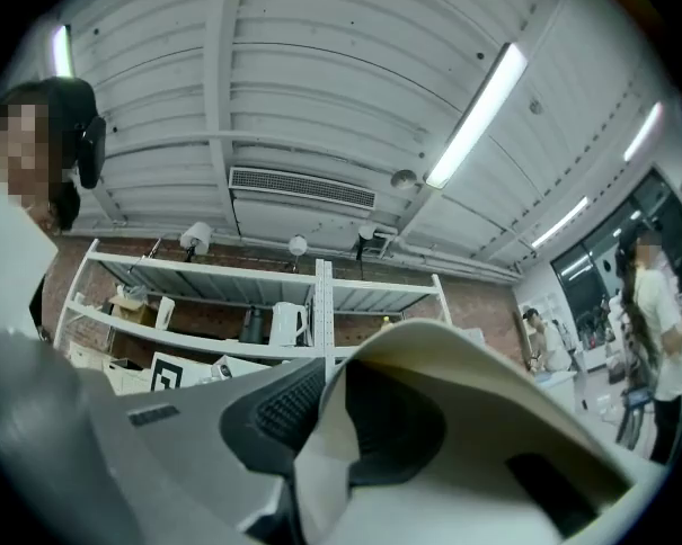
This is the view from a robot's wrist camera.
Input: Pixel (334, 178) or pixel (279, 288): which one is nearer the camera? Answer in a sentence.
Output: Pretty sure it's pixel (279, 288).
Input: I want to know how far pixel (279, 288) is from pixel (274, 310). Tell me briefly.
Output: About 217 millimetres.
Input: hey which is further back, pixel (335, 140) or pixel (274, 310)
Answer in a sentence.
Output: The farther one is pixel (335, 140).
Input: How far into the scene is pixel (272, 295), counting from the camera? Tell me briefly.
Output: 1229 millimetres.
Input: How far is pixel (439, 213) from where the picture was taken? Answer in a sentence.
Output: I'd say 1908 millimetres.
